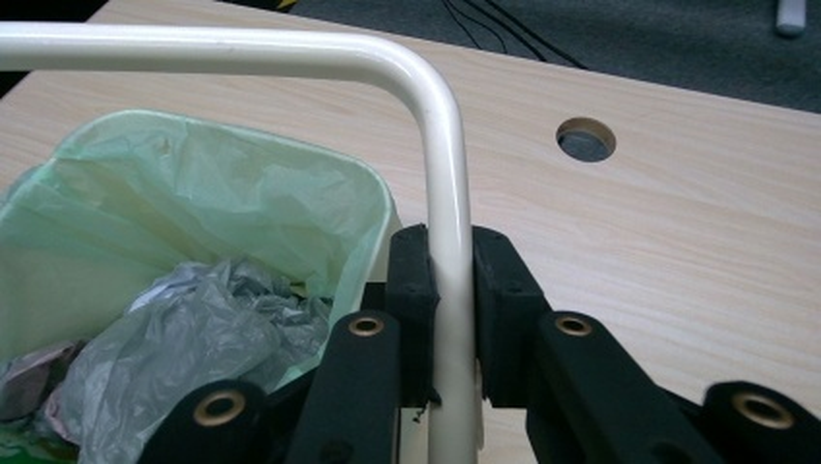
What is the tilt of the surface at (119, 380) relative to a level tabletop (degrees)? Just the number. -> 23
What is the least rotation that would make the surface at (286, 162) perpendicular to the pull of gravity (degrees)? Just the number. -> 43
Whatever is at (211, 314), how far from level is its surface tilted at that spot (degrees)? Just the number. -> 11
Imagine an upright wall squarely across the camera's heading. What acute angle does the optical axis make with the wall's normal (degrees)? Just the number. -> 62
